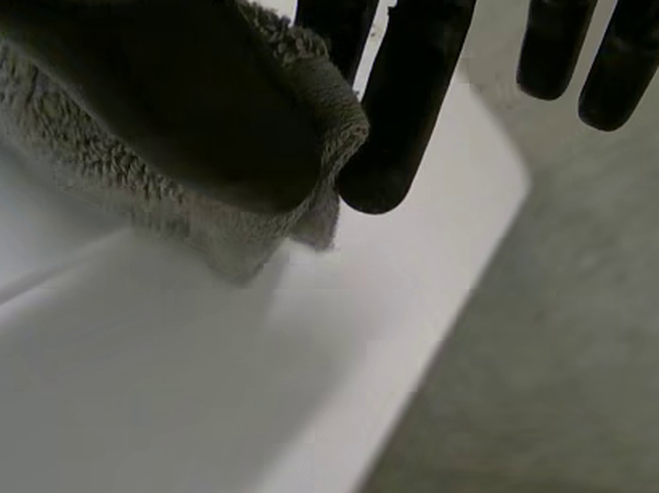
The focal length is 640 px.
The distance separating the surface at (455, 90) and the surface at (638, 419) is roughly 16.3 inches.
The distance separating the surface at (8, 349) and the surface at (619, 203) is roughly 22.2 inches.
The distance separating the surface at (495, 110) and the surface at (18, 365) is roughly 21.0 inches.
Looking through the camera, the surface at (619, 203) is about 23.7 inches away.
